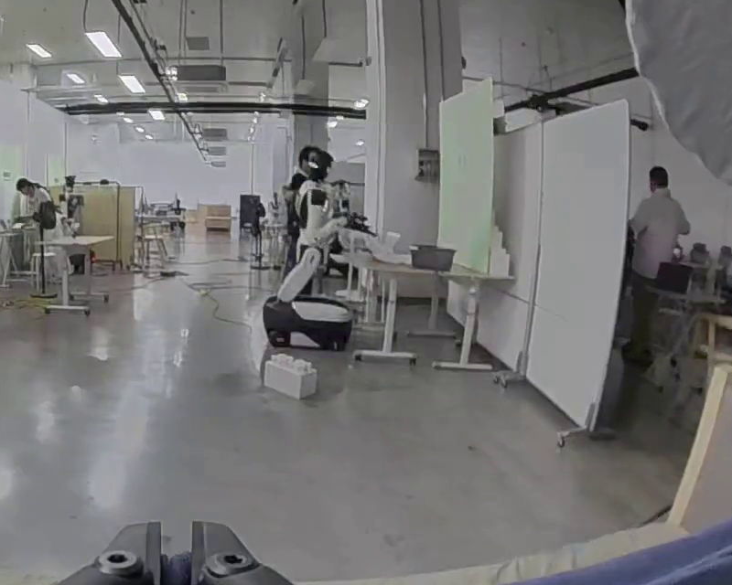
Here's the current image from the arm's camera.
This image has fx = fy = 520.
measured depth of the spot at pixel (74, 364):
319.9cm
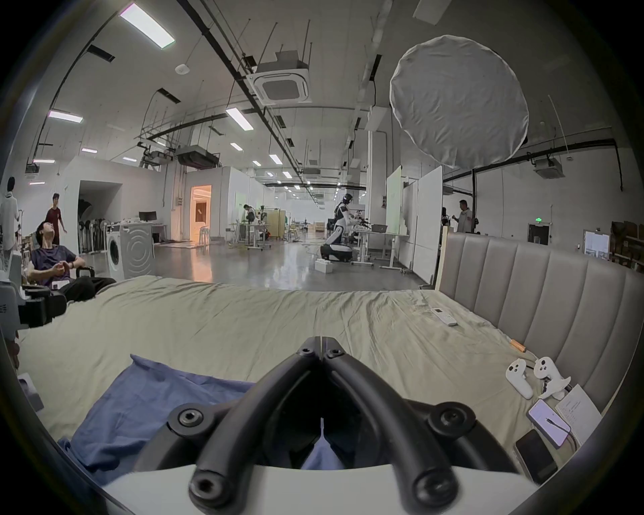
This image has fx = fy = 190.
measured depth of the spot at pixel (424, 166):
604.6cm
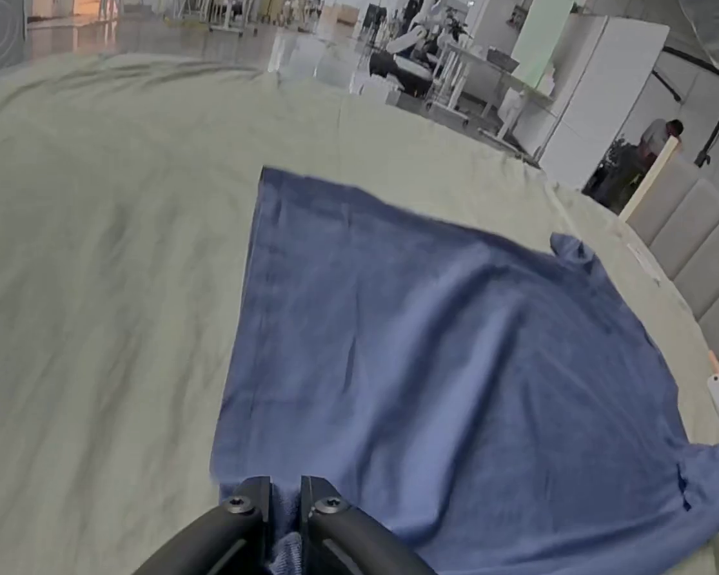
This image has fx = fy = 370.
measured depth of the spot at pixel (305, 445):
20.3cm
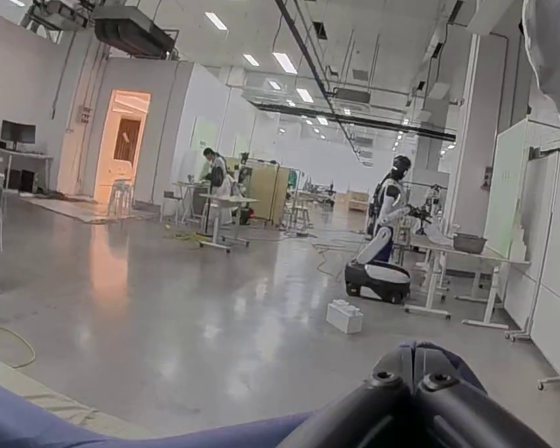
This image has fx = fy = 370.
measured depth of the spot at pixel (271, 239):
661.4cm
